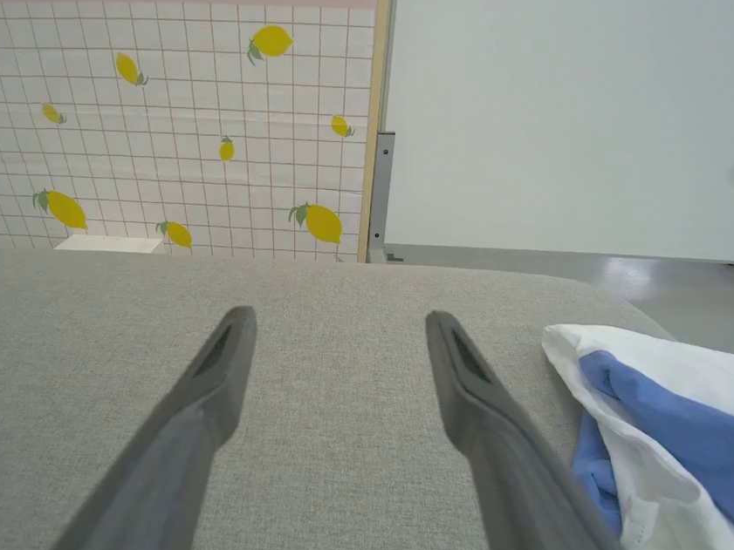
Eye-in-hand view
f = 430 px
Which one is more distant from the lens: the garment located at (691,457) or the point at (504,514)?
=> garment located at (691,457)
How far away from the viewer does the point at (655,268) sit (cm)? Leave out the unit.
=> 136.6
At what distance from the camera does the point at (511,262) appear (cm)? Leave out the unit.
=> 123.0
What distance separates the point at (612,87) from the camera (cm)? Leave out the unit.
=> 100.2
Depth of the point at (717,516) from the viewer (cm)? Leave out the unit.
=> 18.7
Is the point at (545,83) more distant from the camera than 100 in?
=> no
